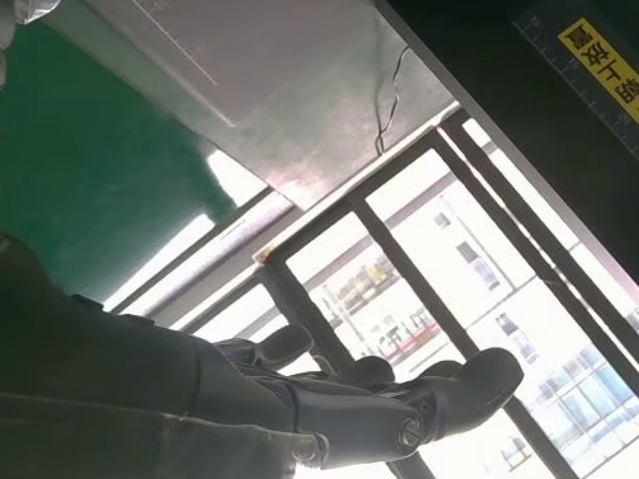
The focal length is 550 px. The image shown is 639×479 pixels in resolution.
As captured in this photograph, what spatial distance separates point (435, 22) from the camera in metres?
0.37

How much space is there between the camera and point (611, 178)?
1.067 ft

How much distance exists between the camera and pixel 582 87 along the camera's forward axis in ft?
1.11

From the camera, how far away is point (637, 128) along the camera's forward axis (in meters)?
0.33

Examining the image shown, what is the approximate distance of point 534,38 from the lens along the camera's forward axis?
1.147ft

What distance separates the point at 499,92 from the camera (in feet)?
1.15

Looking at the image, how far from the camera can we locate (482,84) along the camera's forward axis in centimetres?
35.5
